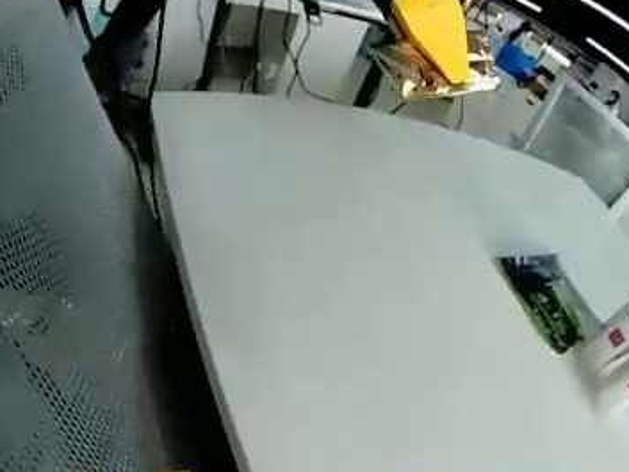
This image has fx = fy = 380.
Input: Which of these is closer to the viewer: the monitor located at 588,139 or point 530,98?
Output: The monitor located at 588,139 is closer.
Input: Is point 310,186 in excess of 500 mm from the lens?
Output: No
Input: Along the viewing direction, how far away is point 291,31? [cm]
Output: Point 291,31 sits about 162 cm away.
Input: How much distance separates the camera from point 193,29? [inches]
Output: Approximately 55 in.
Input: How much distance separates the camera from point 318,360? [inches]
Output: 8 in, roughly.
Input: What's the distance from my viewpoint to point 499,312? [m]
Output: Point 499,312 sits about 0.29 m away.
